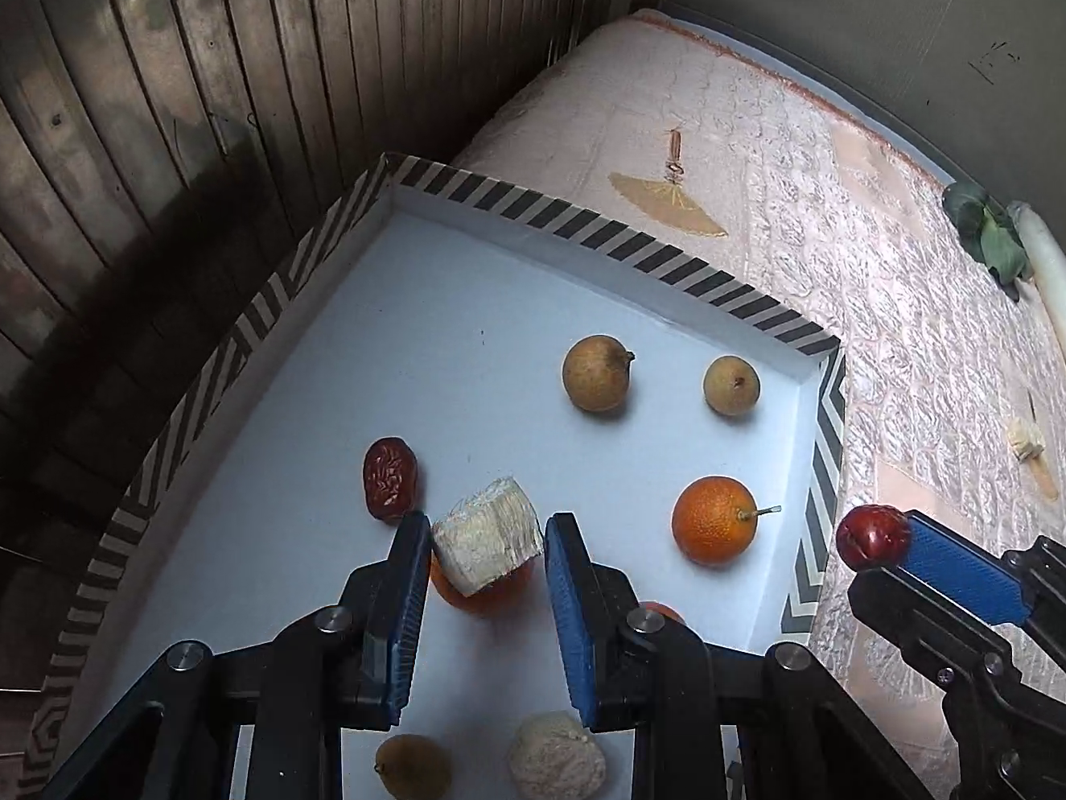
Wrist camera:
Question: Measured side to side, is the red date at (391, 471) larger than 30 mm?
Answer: No

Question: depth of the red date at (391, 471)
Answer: 162 mm

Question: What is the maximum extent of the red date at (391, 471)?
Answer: 29 mm

